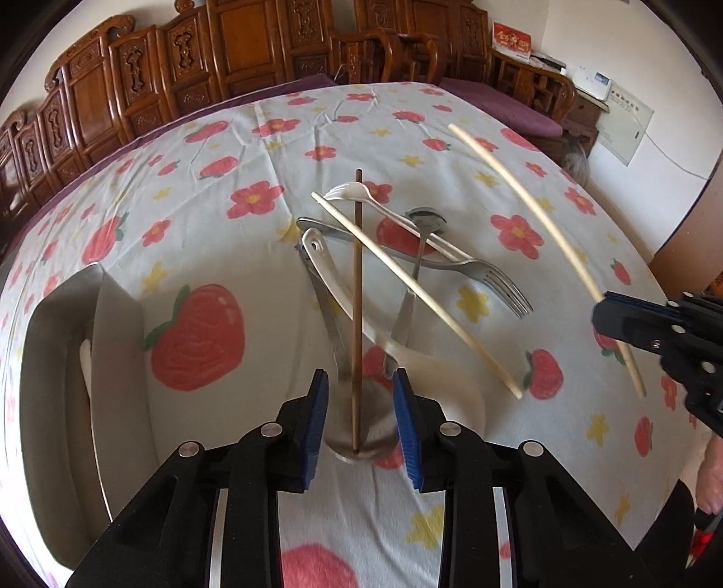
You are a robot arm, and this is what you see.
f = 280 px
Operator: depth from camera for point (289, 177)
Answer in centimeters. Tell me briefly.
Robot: The depth of point (289, 177) is 24.9 centimeters.
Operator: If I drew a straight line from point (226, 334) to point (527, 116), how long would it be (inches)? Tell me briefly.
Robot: The straight-line distance between point (226, 334) and point (527, 116) is 42.4 inches.
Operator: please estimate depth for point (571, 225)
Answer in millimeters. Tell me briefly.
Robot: The range from the camera to point (571, 225) is 232 millimeters.
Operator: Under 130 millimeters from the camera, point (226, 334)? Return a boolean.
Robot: False
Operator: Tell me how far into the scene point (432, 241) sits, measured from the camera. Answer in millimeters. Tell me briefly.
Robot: Looking through the camera, point (432, 241) is about 197 millimeters away.
